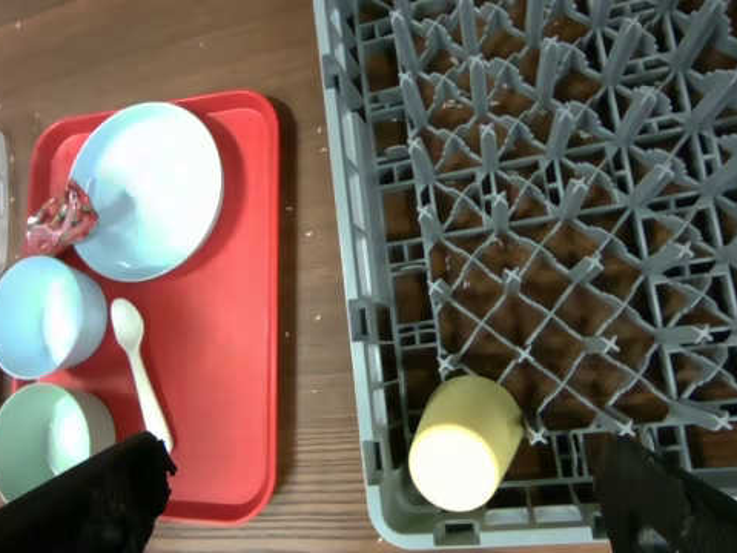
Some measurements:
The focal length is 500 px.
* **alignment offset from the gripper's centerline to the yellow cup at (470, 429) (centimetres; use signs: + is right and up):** (5.6, -14.4)
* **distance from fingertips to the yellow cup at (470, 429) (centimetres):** 22.9
